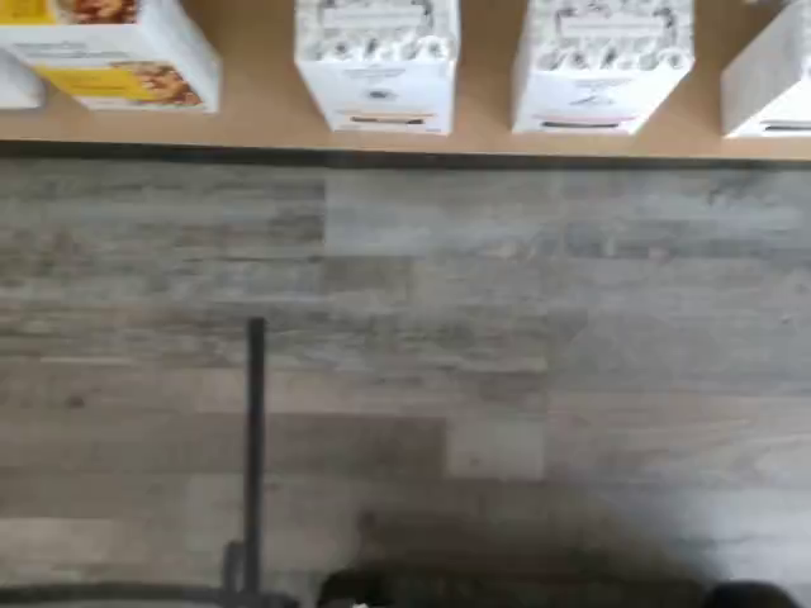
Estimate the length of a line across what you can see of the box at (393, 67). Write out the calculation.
Real span ≈ 12.3 cm
Opposite edges: (298, 67), (455, 67)
Span in pixels = 455 - 298 = 157 px
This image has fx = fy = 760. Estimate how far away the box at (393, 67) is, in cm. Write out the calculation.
Depth = focal length · real span / span in pixels = 760 · 12.3 / 157 = 59.5 cm
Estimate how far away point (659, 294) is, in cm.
81.8
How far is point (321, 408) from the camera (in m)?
0.829
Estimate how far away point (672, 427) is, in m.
0.809
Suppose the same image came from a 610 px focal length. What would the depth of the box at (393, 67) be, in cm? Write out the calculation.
Depth = focal length · real span / span in pixels = 610 · 12.3 / 157 = 47.8 cm
